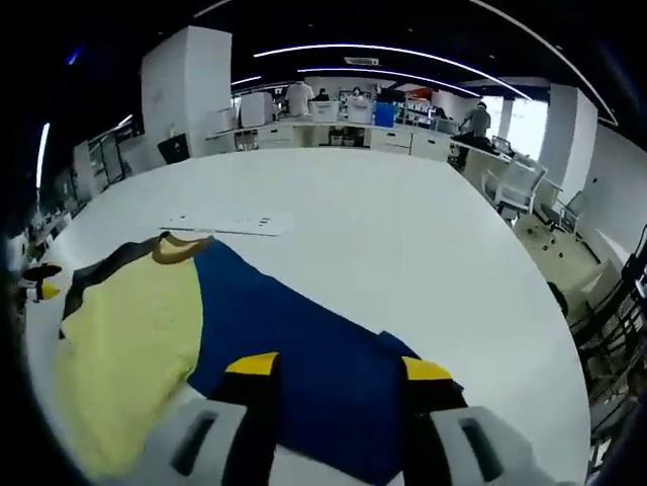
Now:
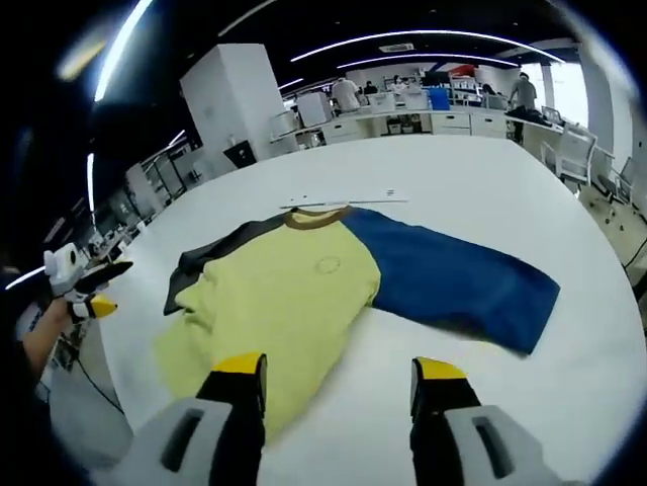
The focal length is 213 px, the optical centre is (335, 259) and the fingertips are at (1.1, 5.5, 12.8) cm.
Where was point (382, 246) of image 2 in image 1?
[219, 301]
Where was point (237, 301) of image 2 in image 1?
[96, 343]
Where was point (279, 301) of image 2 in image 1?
[120, 354]
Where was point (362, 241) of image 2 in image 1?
[201, 291]
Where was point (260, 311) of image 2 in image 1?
[107, 361]
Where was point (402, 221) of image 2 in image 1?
[256, 266]
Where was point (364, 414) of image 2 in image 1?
out of view
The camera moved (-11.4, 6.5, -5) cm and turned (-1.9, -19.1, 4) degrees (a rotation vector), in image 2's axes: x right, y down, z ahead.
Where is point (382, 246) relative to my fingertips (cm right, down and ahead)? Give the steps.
In image 1: (219, 301)
Lens distortion: too large to triangulate
Depth ≈ 28.4 cm
Right of the camera = (x − centre x) × depth / focal length = (382 − 335) × 28.4 / 213 = 6.3 cm
Down from the camera = (y − centre y) × depth / focal length = (246 − 259) × 28.4 / 213 = -1.7 cm
From the fingertips = (right, down, depth) − fingertips = (6.3, -1.7, 28.4) − (1.1, 5.5, 12.8) = (5.2, -7.2, 15.6) cm
Would closing now pinch that exact spot? no
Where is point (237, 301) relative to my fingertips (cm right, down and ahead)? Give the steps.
In image 1: (96, 343)
Lens distortion: too large to triangulate
Depth ≈ 28.1 cm
Right of the camera ≈ -14.2 cm
Down from the camera ≈ 6.1 cm
From the fingertips = (right, down, depth) − fingertips = (-14.2, 6.1, 28.1) − (1.1, 5.5, 12.8) = (-15.3, 0.6, 15.3) cm
Would closing now pinch that exact spot? no
